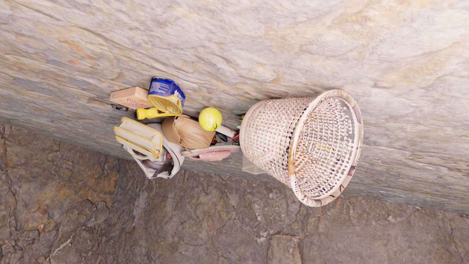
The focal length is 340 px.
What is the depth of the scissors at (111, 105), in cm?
105.0
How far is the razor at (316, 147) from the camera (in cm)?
112.4
